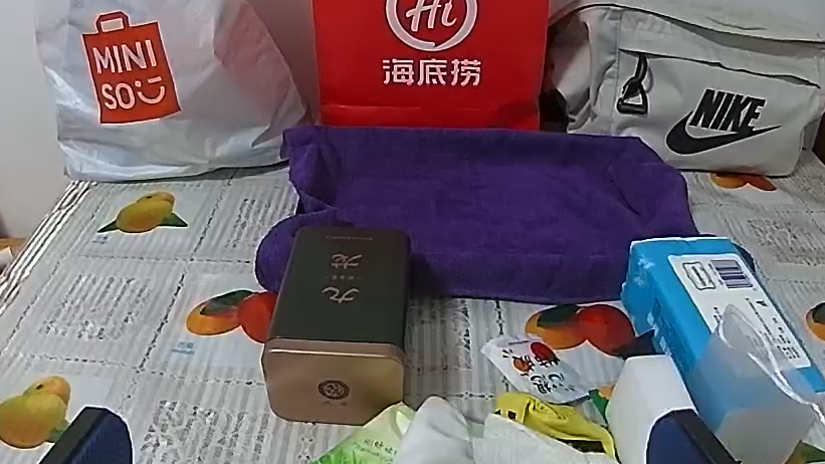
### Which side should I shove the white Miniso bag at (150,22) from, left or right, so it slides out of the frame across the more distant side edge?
left

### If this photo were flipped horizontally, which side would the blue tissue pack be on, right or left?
left

